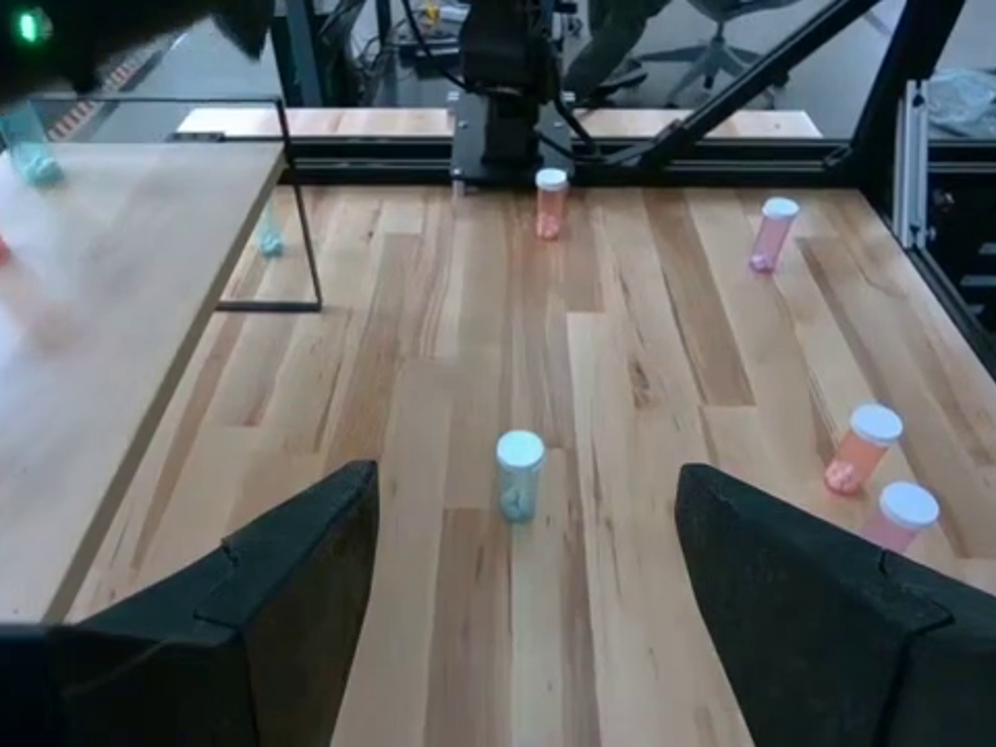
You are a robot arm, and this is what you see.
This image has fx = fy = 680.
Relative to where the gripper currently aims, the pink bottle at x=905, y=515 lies 8.2 in right and 5.0 in down.
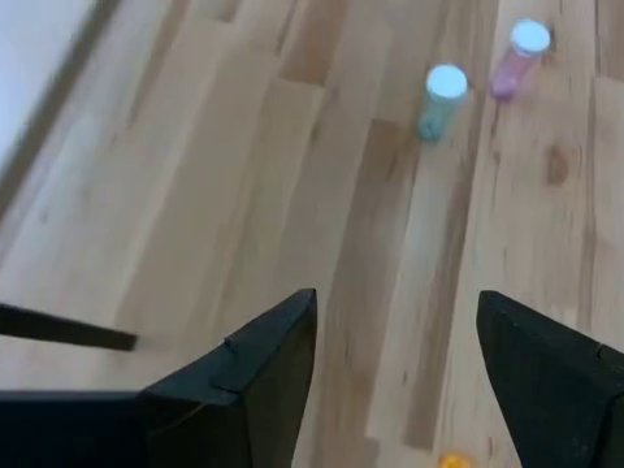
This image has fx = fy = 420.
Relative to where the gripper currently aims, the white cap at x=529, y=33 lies 4.0 in right and 3.5 in up.
